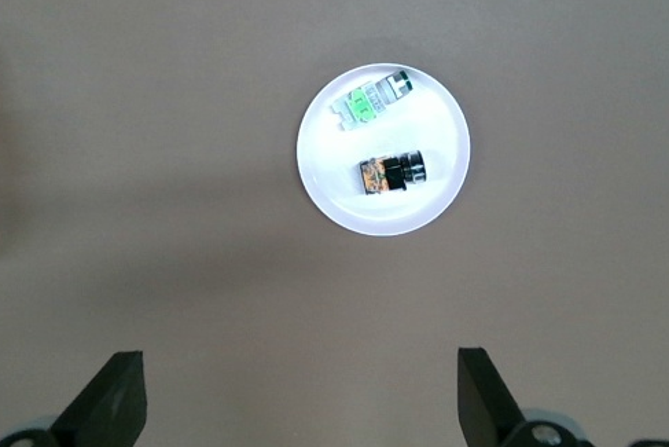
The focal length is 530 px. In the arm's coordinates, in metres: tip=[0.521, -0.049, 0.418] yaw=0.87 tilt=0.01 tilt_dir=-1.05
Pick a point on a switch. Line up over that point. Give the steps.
Switch: pixel (389, 172)
Going straight down, the gripper lands at: (323, 171)
Gap right in the picture ~ 0.070 m
Gap up in the picture ~ 0.001 m
Picture right, in the arm's axes = (cos(yaw), sin(yaw)) = (cos(0.87), sin(0.87)) = (0.645, 0.764)
Picture up, in the arm's axes = (-sin(yaw), cos(yaw)) = (-0.764, 0.645)
Move = gap right * picture right + gap up * picture up = 0.070 * (0.645, 0.764) + 0.001 * (-0.764, 0.645) = (0.044, 0.054) m
New position = tip + move = (0.521, -0.049) + (0.044, 0.054) = (0.565, 0.005) m
Length of the move = sqrt(0.044**2 + 0.054**2) = 0.070 m
Already lined up (within 0.02 m)? 0.070 >= 0.02, so no
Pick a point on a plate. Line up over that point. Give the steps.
Plate: pixel (443, 191)
Going straight down, the gripper lands at: (323, 171)
Gap right in the picture ~ 0.130 m
Gap up in the picture ~ -0.024 m
Picture right, in the arm's axes = (cos(yaw), sin(yaw)) = (cos(0.87), sin(0.87)) = (0.645, 0.764)
Picture up, in the arm's axes = (-sin(yaw), cos(yaw)) = (-0.764, 0.645)
Move = gap right * picture right + gap up * picture up = 0.130 * (0.645, 0.764) + (-0.024) * (-0.764, 0.645) = (0.102, 0.084) m
New position = tip + move = (0.521, -0.049) + (0.102, 0.084) = (0.623, 0.035) m
Length of the move = sqrt(0.102**2 + 0.084**2) = 0.132 m
Already lined up (within 0.02 m)? 0.132 >= 0.02, so no
